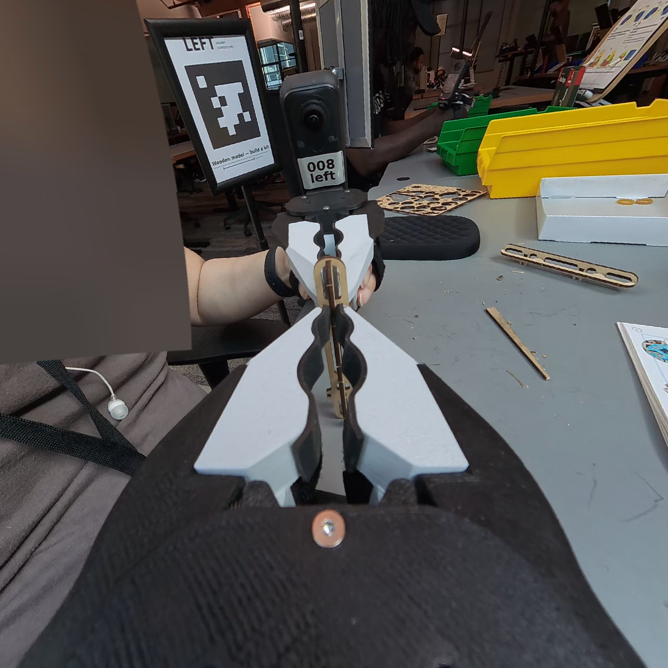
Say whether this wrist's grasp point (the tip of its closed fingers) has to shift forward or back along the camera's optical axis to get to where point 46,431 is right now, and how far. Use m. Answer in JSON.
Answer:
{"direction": "forward", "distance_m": 0.031}

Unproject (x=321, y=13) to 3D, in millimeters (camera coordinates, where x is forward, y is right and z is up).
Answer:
(675, -31, 771)

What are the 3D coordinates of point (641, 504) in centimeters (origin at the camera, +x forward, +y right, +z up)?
(15.2, 16.6, -9.2)

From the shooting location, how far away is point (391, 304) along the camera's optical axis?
32.1cm

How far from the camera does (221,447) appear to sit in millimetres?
68

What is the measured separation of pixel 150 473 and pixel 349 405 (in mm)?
50

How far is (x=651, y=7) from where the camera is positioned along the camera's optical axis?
81.4 centimetres

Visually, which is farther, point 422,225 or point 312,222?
point 422,225

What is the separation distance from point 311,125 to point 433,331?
0.673 ft

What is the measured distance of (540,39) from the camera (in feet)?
13.656

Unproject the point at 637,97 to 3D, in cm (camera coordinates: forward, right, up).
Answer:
(304.5, 329.4, 257.2)

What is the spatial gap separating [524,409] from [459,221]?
0.323 meters

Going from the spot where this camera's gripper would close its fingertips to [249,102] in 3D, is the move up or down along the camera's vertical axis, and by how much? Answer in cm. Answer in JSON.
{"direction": "up", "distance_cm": 57.2}

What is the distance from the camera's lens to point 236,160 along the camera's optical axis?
73.5cm

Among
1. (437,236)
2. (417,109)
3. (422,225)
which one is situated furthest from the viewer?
(417,109)

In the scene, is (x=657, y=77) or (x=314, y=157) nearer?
(x=314, y=157)

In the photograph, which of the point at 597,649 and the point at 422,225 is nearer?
the point at 597,649

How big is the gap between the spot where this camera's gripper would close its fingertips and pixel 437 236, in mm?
314

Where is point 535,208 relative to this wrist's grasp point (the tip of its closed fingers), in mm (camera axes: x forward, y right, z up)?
(315, 339, 196)

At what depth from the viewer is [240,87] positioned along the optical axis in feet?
2.230

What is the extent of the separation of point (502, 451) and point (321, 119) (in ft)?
0.800

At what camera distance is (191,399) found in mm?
307

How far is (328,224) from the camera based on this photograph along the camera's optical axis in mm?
236

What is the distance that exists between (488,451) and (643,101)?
198.66 inches

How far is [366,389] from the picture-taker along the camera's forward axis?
0.279 ft

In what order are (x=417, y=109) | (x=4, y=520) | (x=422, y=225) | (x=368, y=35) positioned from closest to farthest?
(x=4, y=520) < (x=422, y=225) < (x=368, y=35) < (x=417, y=109)

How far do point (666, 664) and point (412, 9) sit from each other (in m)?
1.356
